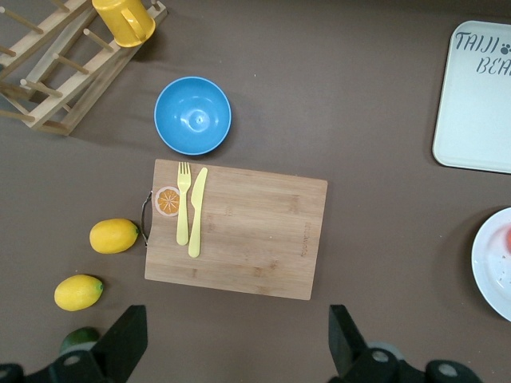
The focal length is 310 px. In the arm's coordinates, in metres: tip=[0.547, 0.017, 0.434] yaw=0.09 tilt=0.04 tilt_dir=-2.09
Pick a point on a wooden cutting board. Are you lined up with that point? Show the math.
Wooden cutting board: at (255, 230)
Spot straight below the gripper: (258, 200)
Gap right in the image ~ -0.005 m
Gap up in the image ~ -0.059 m
Image right, in the arm's axes = (cos(yaw), sin(yaw)) = (cos(0.09), sin(0.09)) = (0.996, 0.090)
Image up, in the arm's axes = (-sin(yaw), cos(yaw)) = (-0.090, 0.996)
Move = gap right * image right + gap up * image up = -0.005 * (0.996, 0.090) + (-0.059) * (-0.090, 0.996) = (0.000, -0.059) m
Goal = tip + move = (0.547, 0.017) + (0.000, -0.059) = (0.547, -0.042) m
Distance to move = sqrt(0.000**2 + (-0.059)**2) = 0.059 m
Lined up (within 0.02 m)? 0.059 >= 0.02, so no
